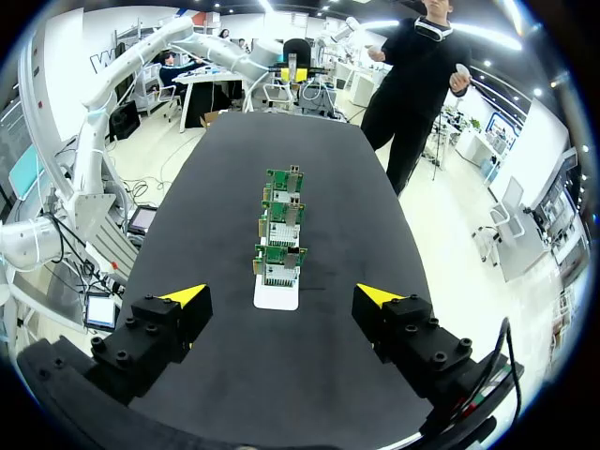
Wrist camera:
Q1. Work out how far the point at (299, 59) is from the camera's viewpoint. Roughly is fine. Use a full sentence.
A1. The camera is separated from the point at (299, 59) by 36 centimetres.

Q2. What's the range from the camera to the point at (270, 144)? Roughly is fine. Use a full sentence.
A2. In camera coordinates, the point at (270, 144) has a depth of 65 centimetres.

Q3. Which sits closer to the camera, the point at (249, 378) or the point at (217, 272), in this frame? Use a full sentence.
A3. Between the point at (249, 378) and the point at (217, 272), the one that comes first in depth is the point at (249, 378).

